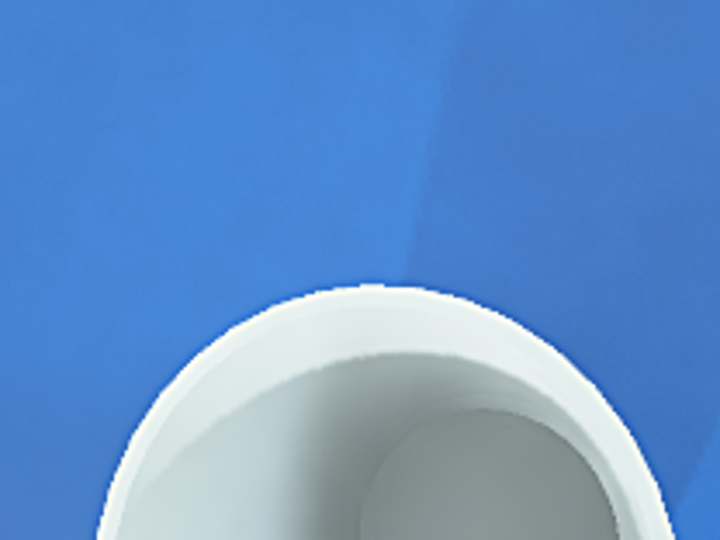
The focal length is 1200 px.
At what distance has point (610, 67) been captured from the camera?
265 mm

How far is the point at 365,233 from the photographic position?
0.277 m

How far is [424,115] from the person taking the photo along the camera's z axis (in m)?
0.277

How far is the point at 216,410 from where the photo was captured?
0.198 meters

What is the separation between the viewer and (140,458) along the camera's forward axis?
189 mm
